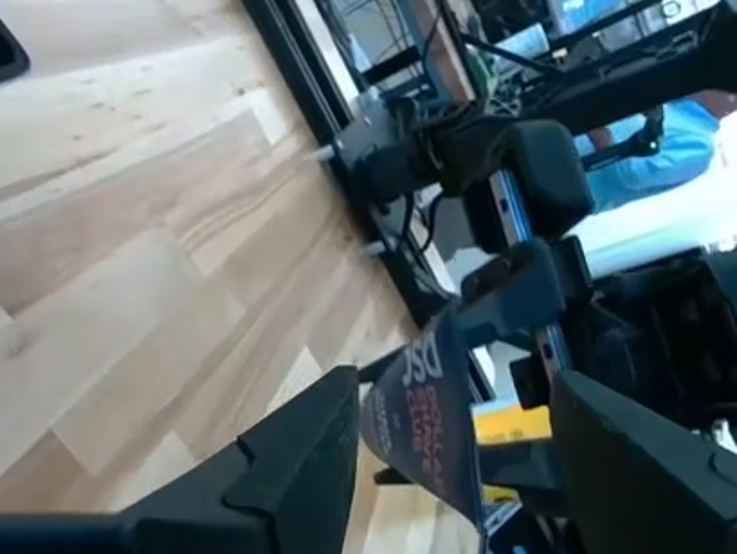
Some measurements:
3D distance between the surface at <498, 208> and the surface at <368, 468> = 288 millimetres.
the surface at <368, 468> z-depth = 467 millimetres.
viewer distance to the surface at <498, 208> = 253 millimetres.
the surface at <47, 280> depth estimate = 277 millimetres.
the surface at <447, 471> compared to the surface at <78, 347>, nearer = The surface at <447, 471>.
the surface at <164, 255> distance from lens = 350 millimetres.
